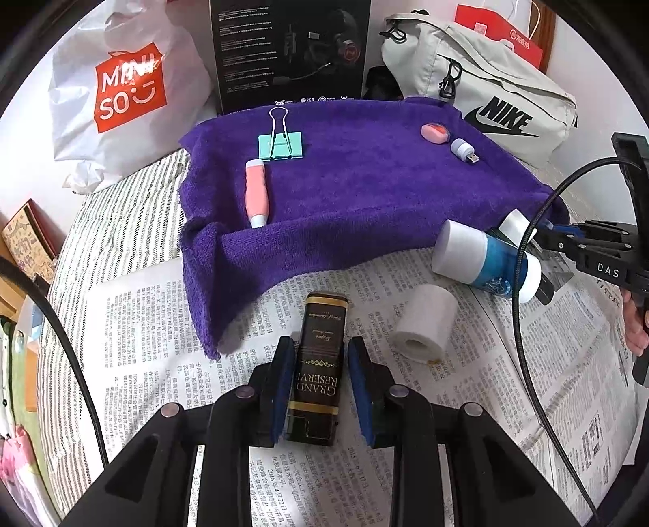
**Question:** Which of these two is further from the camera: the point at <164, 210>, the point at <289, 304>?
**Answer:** the point at <164, 210>

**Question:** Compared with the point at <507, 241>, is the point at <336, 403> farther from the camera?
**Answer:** no

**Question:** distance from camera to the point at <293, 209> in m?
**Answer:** approx. 0.176 m

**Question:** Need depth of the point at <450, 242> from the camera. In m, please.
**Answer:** approx. 0.128 m

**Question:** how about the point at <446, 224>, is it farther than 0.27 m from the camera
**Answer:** no

